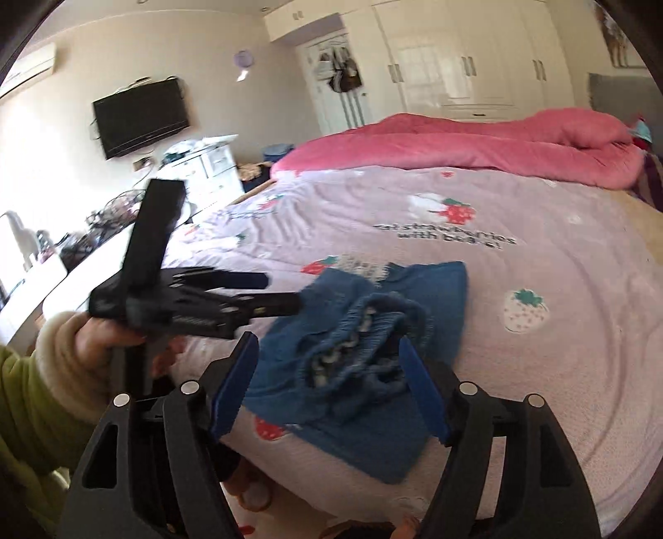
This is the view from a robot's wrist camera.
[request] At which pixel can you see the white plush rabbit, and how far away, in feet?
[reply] no white plush rabbit in this image
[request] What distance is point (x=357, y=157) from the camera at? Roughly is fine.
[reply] 3 feet
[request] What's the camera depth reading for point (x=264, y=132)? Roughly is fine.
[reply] 8 feet
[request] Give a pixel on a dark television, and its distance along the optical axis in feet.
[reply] (x=141, y=118), 4 feet
